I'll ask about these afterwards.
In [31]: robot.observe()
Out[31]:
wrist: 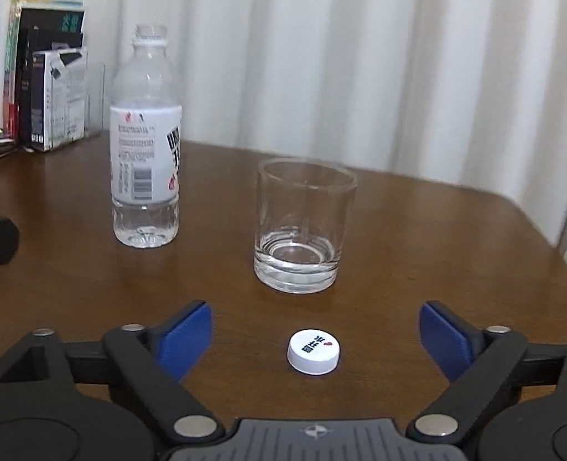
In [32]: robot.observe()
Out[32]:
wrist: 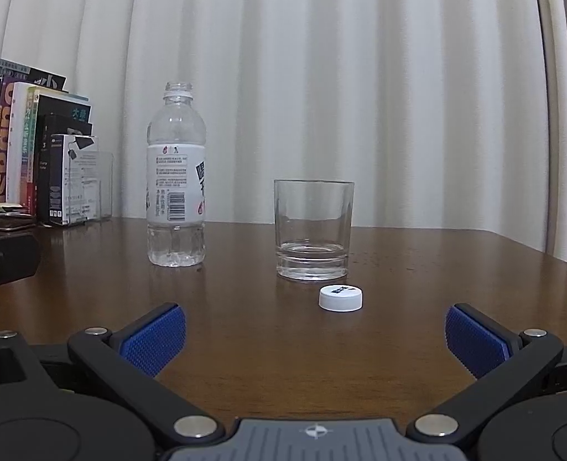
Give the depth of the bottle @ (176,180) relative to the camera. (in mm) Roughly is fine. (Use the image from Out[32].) 372 millimeters
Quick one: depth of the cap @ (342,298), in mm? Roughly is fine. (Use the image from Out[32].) 270 millimeters
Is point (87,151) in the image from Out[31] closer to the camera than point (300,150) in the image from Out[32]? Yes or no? yes
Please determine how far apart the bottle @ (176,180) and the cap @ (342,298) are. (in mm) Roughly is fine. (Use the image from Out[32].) 194 millimeters
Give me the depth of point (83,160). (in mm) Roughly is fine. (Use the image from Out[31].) 535 millimeters
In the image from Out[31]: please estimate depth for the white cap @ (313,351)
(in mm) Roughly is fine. 228 millimeters
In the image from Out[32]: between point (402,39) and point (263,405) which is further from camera point (402,39)
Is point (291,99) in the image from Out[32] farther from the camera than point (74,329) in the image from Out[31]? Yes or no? yes
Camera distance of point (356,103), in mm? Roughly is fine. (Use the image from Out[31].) 655 millimeters
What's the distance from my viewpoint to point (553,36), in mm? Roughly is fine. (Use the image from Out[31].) 532 millimeters
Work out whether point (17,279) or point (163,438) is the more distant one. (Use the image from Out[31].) point (17,279)
